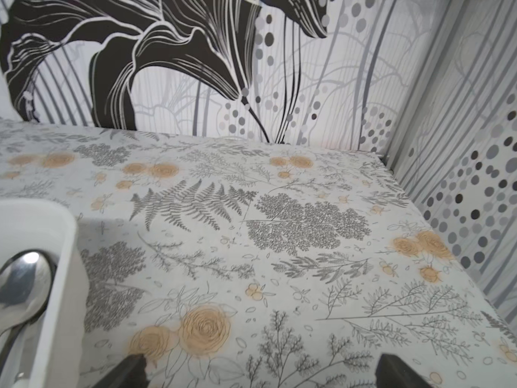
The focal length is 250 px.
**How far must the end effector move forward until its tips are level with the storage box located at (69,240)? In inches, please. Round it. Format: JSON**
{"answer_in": 3}

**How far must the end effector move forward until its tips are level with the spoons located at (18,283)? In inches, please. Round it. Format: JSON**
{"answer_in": 3}

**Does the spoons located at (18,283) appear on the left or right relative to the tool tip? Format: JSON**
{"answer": "left"}

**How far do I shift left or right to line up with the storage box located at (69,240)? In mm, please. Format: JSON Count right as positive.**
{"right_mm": -126}

